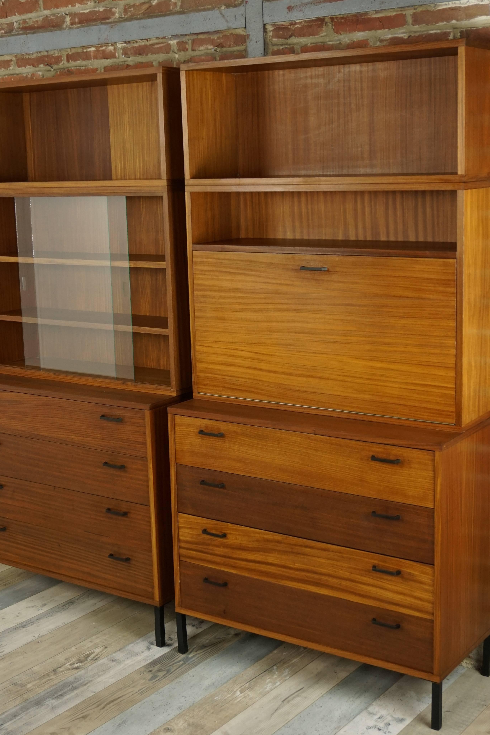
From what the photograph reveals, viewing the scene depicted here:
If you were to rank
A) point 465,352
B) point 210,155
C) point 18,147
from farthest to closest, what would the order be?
point 18,147 > point 210,155 > point 465,352

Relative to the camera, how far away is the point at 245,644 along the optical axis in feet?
10.8

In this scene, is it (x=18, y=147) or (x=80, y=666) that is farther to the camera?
(x=18, y=147)

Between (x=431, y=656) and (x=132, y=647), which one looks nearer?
(x=431, y=656)

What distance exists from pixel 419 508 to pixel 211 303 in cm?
96

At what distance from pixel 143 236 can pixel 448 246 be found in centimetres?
121

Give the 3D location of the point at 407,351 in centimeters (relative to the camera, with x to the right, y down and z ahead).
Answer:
(47, -4, 273)

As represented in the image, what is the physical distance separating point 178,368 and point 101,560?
29.5 inches

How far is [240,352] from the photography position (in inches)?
120

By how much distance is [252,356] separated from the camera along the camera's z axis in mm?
3037

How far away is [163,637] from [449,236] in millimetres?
1670

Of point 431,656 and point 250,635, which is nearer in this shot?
point 431,656

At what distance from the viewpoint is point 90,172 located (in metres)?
3.69

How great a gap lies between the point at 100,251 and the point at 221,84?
2.38 ft

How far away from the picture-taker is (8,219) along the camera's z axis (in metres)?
3.71

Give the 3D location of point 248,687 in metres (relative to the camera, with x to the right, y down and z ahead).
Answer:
(0.01, 1.02, 3.03)

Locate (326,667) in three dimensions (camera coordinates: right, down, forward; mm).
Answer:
(267, 985, 3136)

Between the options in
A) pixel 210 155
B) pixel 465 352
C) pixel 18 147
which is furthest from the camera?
pixel 18 147

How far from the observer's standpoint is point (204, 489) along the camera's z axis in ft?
10.1

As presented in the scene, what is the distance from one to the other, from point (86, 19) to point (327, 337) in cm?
174

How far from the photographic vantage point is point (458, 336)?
264cm

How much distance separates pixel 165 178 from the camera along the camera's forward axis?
124 inches

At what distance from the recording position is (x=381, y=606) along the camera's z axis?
2.78 meters
